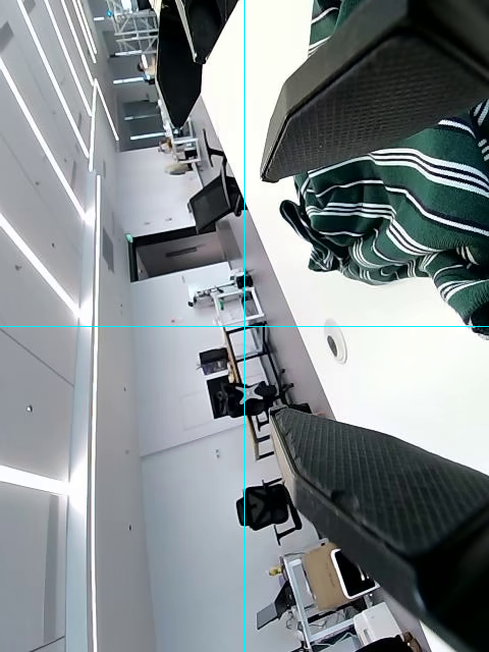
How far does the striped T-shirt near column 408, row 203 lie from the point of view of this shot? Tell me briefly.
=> The depth is 20.0 cm.
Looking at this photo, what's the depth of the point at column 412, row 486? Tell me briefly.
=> I'd say 6.1 cm.
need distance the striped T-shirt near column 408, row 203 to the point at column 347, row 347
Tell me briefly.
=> About 27.3 cm.
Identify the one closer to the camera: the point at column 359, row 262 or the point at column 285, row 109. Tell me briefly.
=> The point at column 285, row 109 is closest.
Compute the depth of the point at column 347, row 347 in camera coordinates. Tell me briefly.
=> 44.3 cm or so.
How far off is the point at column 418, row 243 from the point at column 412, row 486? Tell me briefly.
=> They're about 17.8 cm apart.
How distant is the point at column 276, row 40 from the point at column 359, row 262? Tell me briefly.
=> Looks like 34.1 cm.
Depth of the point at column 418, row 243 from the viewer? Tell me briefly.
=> 20.2 cm.
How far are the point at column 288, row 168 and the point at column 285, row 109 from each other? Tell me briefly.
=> approx 2.4 cm
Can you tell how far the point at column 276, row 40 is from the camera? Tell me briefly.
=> It's roughly 41.1 cm from the lens.
